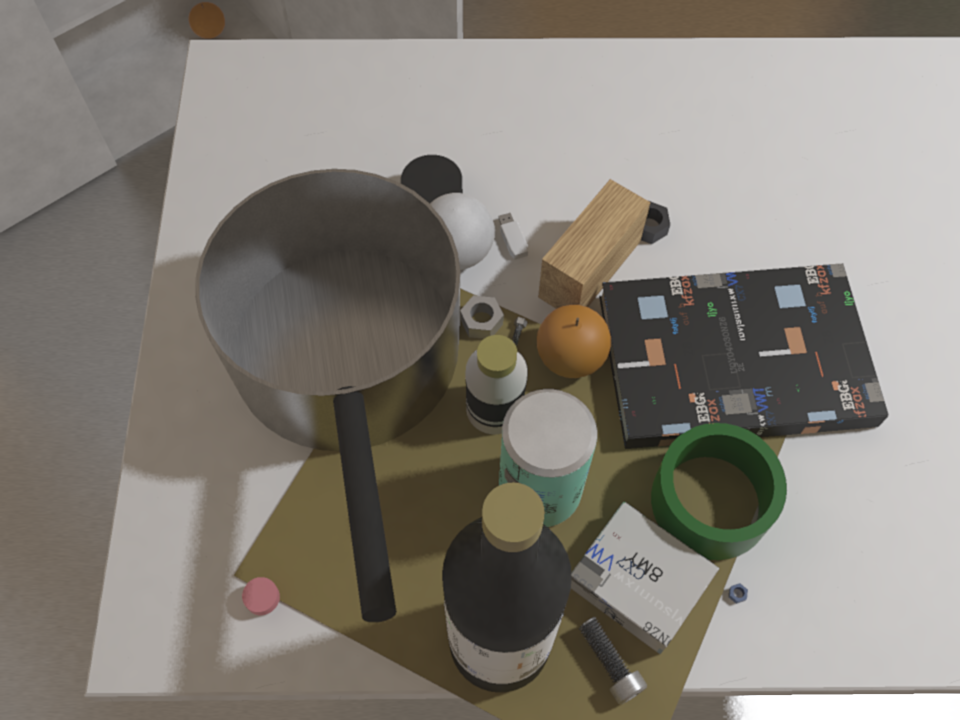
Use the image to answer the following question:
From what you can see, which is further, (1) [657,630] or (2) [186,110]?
(2) [186,110]

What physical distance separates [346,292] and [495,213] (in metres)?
0.158

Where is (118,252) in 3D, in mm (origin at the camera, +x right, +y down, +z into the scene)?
(-654, -194, 1844)

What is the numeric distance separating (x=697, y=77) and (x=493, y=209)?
0.259 m

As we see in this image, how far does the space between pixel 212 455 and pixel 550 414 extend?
0.295 m

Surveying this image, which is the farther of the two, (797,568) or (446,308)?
(446,308)

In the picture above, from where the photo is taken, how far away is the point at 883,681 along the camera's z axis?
75.2cm

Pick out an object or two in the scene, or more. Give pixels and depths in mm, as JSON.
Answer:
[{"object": "block", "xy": [593, 247], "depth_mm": 848}, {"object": "can", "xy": [549, 449], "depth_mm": 701}]

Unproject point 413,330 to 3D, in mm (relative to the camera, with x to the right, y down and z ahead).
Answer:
(-57, -25, 876)

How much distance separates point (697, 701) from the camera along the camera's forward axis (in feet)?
4.912

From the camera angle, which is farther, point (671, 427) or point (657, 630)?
point (671, 427)

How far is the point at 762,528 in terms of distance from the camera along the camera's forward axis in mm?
753

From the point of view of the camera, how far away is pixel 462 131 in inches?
38.65

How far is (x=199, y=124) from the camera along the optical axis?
0.984m

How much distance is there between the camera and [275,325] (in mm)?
878

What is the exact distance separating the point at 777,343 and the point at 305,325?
399 millimetres

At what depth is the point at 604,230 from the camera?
33.69 inches

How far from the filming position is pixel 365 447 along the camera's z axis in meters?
0.702
